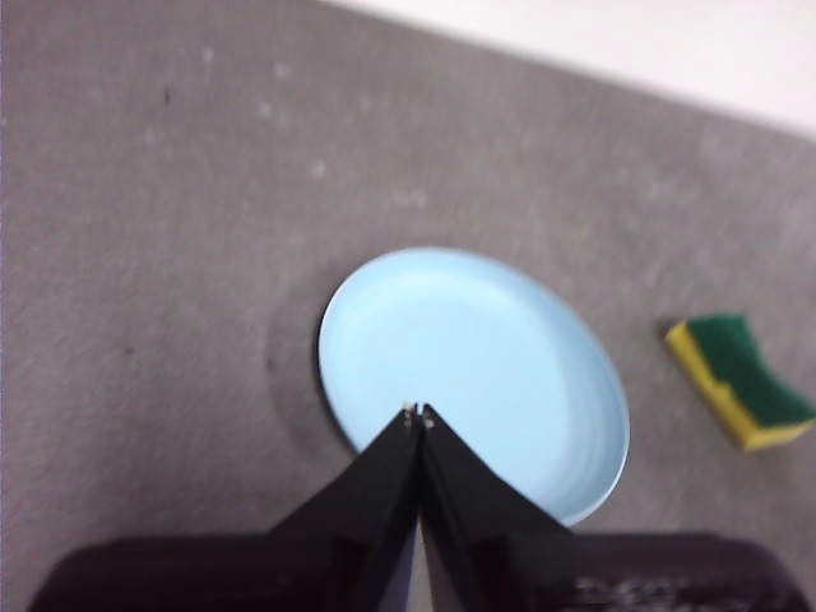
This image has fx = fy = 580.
Q: The sponge @ x=763, y=413, left or right of the fingertips, and how much (cm)?
A: 25 centimeters to the right
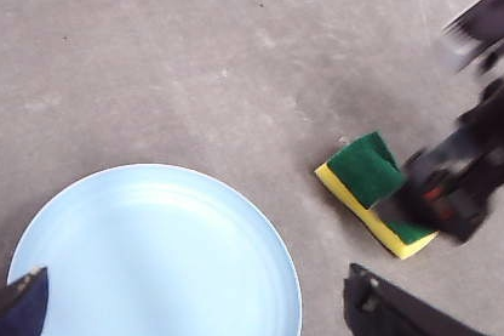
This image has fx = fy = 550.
Q: The sponge @ x=361, y=175, left or right of the fingertips, and how much (cm)?
A: 14 centimeters to the right
